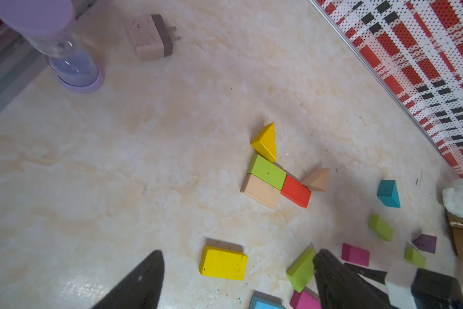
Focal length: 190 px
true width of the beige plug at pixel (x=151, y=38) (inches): 1.8
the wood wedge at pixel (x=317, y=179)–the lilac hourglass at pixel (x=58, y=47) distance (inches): 13.5
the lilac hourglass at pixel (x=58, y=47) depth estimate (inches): 5.9
